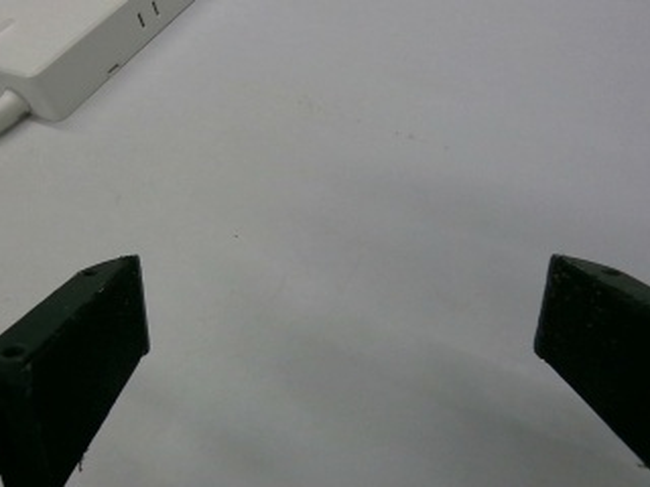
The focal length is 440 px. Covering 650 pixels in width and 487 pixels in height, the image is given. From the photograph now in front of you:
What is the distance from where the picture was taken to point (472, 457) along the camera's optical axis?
111 mm

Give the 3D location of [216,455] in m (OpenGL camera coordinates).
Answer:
(-0.028, -0.055, -0.113)

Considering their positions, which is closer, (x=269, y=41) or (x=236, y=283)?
(x=236, y=283)

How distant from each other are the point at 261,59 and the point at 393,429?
17.9cm

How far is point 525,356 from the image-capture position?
126mm

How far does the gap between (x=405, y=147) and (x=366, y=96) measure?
36 mm

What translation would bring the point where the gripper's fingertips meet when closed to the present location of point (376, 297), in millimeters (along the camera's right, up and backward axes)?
(14, -10, -25)

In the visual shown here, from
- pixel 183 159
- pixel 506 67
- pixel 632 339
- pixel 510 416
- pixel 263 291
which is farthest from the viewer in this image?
pixel 506 67

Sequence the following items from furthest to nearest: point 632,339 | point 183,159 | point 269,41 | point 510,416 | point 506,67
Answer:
point 269,41 → point 506,67 → point 183,159 → point 510,416 → point 632,339

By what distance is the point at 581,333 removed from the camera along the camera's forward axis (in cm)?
8.4

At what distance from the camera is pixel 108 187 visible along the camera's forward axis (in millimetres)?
171

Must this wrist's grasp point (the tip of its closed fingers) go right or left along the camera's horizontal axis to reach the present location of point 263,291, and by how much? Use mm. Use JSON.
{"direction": "left", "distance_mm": 22}

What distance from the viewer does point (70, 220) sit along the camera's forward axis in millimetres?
162

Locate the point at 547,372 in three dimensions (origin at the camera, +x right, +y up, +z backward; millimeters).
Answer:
(60, -35, -123)

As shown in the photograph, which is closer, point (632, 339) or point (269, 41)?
point (632, 339)

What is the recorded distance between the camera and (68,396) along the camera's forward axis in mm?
63

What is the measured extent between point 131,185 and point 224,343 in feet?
0.267

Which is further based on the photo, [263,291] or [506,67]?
[506,67]

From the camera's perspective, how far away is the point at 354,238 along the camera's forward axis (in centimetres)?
15.1

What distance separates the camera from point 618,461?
110mm

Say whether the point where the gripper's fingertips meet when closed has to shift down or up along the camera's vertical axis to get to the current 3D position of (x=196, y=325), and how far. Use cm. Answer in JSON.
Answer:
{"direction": "down", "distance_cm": 1.9}

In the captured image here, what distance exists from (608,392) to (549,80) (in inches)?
6.22

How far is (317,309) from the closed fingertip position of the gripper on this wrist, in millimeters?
28

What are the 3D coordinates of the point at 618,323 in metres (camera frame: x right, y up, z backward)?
(0.049, -0.014, -0.077)

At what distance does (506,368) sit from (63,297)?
4.34 inches

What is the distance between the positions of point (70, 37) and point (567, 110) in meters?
0.218

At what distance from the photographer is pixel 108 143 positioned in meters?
0.187
